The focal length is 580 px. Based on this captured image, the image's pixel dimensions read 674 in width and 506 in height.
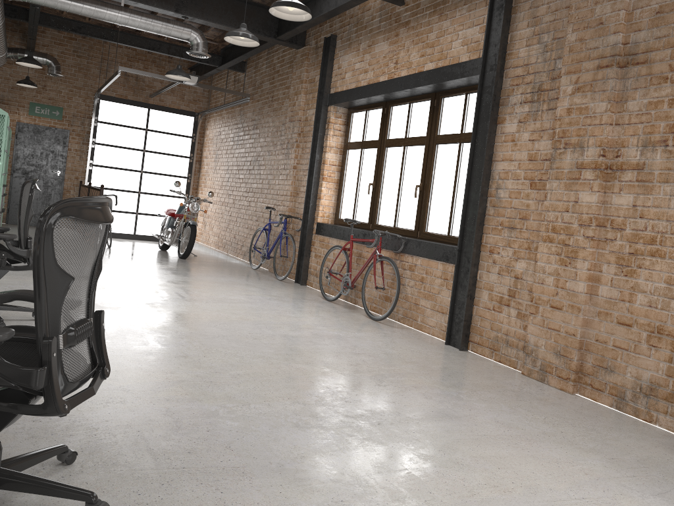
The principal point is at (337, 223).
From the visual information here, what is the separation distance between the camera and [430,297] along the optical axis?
585 centimetres

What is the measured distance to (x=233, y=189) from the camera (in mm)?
11465

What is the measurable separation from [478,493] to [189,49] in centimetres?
1018

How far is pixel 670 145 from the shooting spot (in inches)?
152

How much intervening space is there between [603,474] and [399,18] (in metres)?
5.43

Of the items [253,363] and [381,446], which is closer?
[381,446]

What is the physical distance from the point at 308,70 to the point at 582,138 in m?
5.35

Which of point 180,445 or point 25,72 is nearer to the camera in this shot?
point 180,445

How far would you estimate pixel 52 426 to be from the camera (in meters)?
2.65

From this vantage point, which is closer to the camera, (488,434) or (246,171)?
(488,434)

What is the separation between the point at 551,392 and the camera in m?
4.27

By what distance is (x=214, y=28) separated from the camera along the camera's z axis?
11.0 m

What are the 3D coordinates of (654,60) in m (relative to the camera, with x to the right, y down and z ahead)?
(2.18, -1.11, 4.00)

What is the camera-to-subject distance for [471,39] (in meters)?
5.69

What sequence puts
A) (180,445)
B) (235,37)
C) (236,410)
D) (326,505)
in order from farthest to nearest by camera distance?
(235,37), (236,410), (180,445), (326,505)

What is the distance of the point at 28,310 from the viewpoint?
176 inches

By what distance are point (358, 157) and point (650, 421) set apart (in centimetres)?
498

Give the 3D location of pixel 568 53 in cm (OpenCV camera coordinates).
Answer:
(182, -134, 458)

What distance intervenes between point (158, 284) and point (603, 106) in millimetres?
5031

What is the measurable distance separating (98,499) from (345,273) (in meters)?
5.48

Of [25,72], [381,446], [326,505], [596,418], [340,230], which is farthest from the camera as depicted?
[25,72]

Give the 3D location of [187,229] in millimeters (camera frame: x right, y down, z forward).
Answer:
(-2602, 107, 10132)

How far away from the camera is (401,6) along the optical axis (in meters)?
6.84
